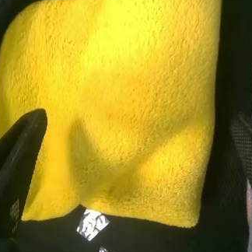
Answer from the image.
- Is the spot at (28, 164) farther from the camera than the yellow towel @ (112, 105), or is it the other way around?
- the yellow towel @ (112, 105)
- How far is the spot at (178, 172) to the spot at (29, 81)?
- 10.3 cm
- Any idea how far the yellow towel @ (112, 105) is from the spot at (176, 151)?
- 4.3 cm
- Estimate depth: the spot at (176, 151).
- 13.8 cm
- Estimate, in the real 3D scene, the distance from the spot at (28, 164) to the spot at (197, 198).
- 9.2 cm
